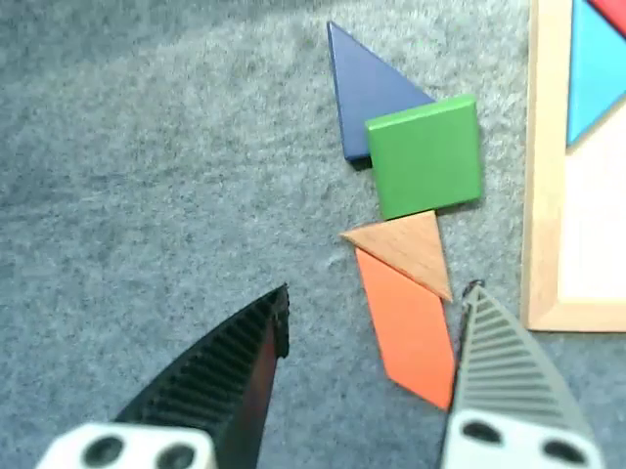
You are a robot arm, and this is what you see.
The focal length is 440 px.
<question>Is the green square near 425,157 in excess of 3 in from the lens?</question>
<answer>yes</answer>
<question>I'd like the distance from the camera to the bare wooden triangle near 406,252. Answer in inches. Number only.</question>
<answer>6.2</answer>
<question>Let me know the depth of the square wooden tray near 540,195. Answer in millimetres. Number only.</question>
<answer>152</answer>
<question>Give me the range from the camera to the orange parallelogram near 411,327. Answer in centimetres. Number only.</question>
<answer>15.9</answer>
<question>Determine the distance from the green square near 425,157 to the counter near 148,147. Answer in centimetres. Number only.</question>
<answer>10.6</answer>
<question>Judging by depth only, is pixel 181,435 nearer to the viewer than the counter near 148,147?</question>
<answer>yes</answer>
